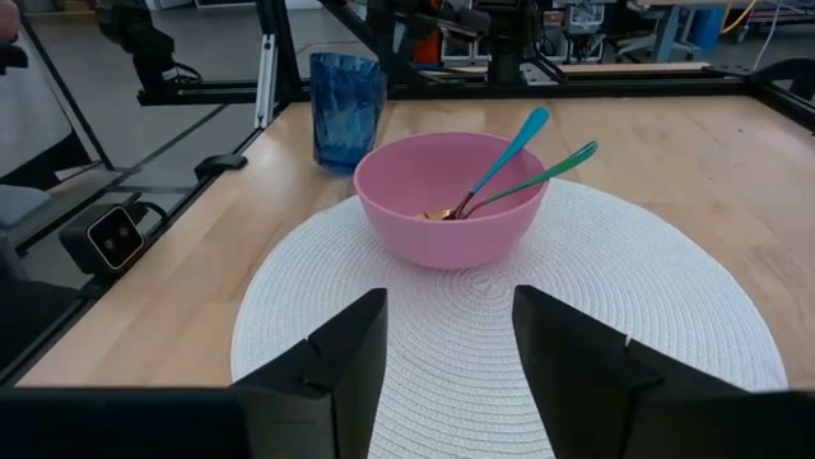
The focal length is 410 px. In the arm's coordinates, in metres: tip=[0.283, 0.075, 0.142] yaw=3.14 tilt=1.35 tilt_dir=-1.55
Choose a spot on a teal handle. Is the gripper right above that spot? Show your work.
Teal handle: at (517, 138)
Where the gripper would land: below the image
Gap right in the image ≈ 0.077 m
Gap up in the image ≈ 0.254 m
Image right, in the arm's axes = (cos(yaw), sin(yaw)) = (cos(3.14), sin(3.14)) = (-1.000, 0.002)
Image up, in the arm's axes = (-sin(yaw), cos(yaw)) = (-0.002, -1.000)
Move = gap right * image right + gap up * image up = 0.077 * (-1.000, 0.002) + 0.254 * (-0.002, -1.000) = (-0.078, -0.254) m
Goal = tip + move = (0.283, 0.075) + (-0.078, -0.254) = (0.205, -0.179) m
Distance to move = sqrt((-0.078)^2 + (-0.254)^2) = 0.266 m
Lined up (within 0.02 m)? 0.266 >= 0.02, so no
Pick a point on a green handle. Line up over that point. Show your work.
Green handle: at (569, 162)
Where the gripper would land: below the image
Gap right in the image ≈ 0.097 m
Gap up in the image ≈ 0.185 m
Image right, in the arm's axes = (cos(yaw), sin(yaw)) = (cos(3.14), sin(3.14)) = (-1.000, 0.002)
Image up, in the arm's axes = (-sin(yaw), cos(yaw)) = (-0.002, -1.000)
Move = gap right * image right + gap up * image up = 0.097 * (-1.000, 0.002) + 0.185 * (-0.002, -1.000) = (-0.097, -0.185) m
Goal = tip + move = (0.283, 0.075) + (-0.097, -0.185) = (0.186, -0.110) m
Distance to move = sqrt((-0.097)^2 + (-0.185)^2) = 0.209 m
Lined up before moving (within 0.02 m)? 0.209 >= 0.02, so no
